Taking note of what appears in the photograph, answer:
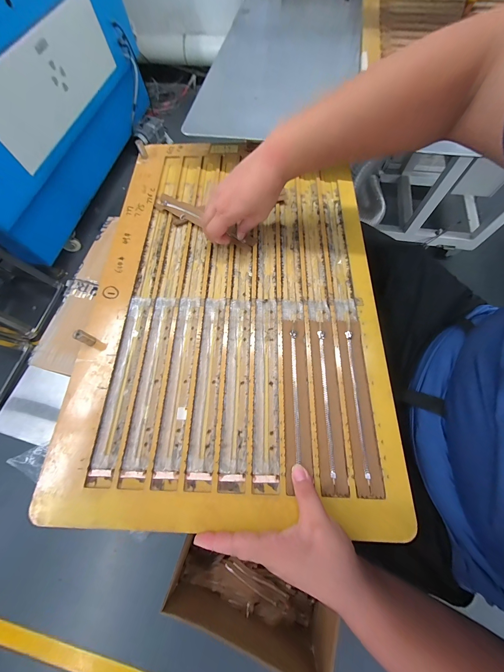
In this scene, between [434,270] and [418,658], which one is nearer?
[418,658]

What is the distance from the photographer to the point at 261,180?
12.60 inches

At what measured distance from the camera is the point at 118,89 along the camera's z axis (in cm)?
142.0

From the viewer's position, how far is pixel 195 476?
29.2cm

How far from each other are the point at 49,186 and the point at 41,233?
0.778 feet

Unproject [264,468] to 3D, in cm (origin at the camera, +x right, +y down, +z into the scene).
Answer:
(1.5, 16.4, 29.4)

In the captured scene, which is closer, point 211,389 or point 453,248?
point 211,389

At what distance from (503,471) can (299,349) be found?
237 millimetres

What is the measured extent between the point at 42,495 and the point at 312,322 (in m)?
0.41

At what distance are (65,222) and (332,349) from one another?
1.62 meters

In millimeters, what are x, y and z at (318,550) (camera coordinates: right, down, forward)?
(66, 212, 234)

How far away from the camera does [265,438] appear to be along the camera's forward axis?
30.8cm

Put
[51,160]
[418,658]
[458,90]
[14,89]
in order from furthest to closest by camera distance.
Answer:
[51,160] > [14,89] > [458,90] > [418,658]

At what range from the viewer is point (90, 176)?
4.481 ft

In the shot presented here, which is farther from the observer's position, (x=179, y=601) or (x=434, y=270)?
(x=179, y=601)

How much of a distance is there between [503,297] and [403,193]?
813mm

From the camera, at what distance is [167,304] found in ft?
1.26

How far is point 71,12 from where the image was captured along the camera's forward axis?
1095 mm

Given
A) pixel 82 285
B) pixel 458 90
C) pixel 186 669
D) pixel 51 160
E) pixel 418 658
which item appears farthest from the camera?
pixel 51 160

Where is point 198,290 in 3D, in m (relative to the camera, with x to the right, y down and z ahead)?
(-0.090, -0.076, 0.396)

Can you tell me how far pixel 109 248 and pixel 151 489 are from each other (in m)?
0.39

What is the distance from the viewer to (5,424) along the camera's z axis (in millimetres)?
512

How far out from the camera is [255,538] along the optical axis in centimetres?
24.5
